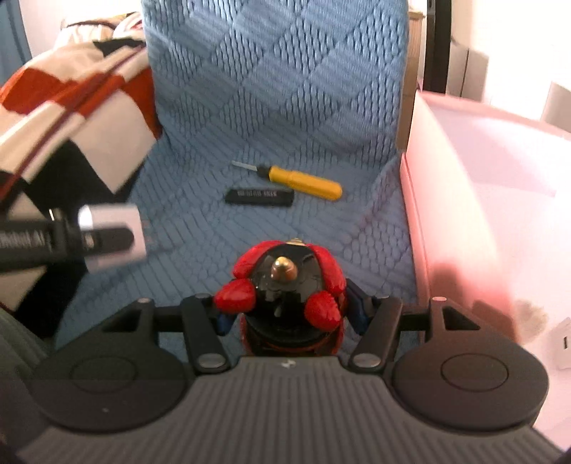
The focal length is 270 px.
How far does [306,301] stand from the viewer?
0.330 ft

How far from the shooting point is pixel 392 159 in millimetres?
309

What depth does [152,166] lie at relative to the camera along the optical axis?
346 millimetres

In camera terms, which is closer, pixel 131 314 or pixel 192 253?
pixel 131 314

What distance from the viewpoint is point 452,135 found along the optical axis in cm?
24.2

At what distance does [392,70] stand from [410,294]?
0.23 m

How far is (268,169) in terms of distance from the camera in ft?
1.04

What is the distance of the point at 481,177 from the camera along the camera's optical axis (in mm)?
273

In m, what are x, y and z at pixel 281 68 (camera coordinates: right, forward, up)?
(-0.011, 0.264, 0.175)

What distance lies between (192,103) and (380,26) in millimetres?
251

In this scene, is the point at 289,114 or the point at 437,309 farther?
the point at 289,114

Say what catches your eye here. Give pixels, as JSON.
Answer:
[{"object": "pink bin", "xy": [464, 178]}]

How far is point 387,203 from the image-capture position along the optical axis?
28.3 centimetres

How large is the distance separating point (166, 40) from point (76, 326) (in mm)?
361

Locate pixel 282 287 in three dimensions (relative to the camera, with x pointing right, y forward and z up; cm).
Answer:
(-0.3, 10.2, -2.5)

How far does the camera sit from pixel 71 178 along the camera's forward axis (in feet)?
0.82

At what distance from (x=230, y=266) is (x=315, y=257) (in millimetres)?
156

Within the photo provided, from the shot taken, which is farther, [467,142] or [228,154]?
[228,154]
